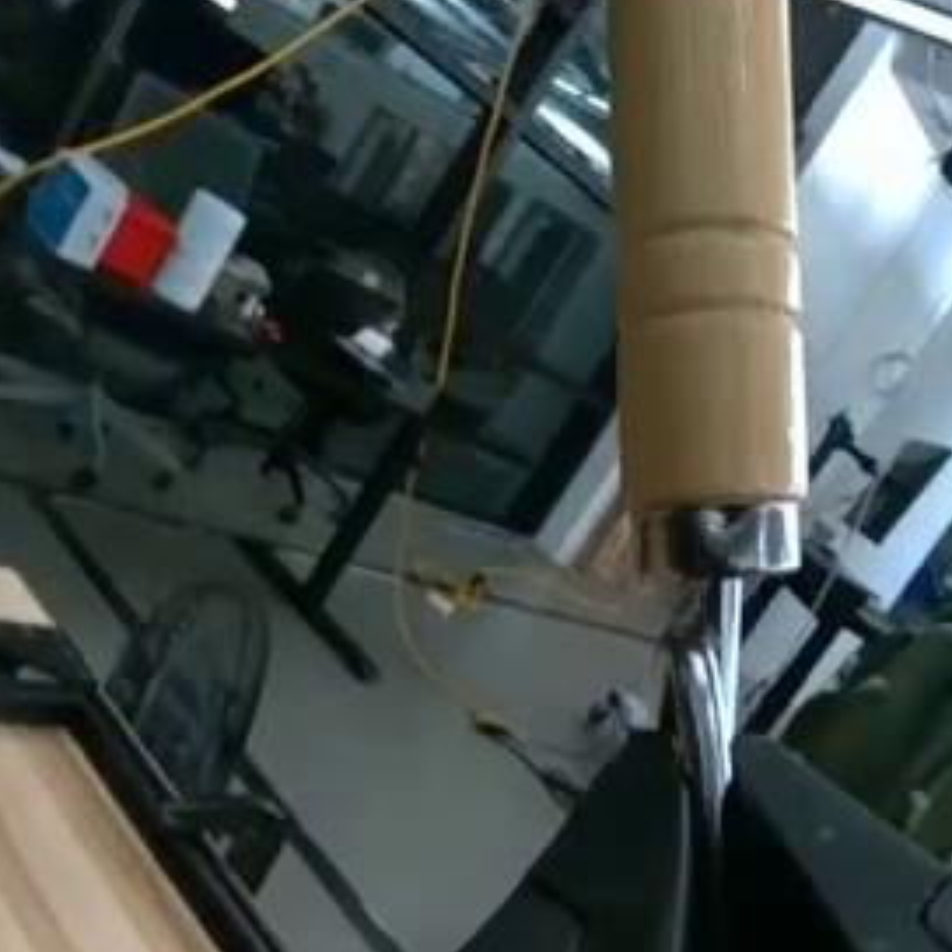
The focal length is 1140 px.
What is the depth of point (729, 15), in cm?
9.0
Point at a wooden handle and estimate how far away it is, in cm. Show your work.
Position in the image: (701, 8)
Endpoints: (622, 238), (797, 233)
Apparent size = √((797 − 622)² + (238 − 233)²) = 175 px
Physical size ≈ 1.5 cm
Distance from the camera = focal length × physical size / apparent size = 1140 × 1.5 / 175 = 9.8 cm
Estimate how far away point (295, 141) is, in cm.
368.7
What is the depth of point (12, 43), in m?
3.284
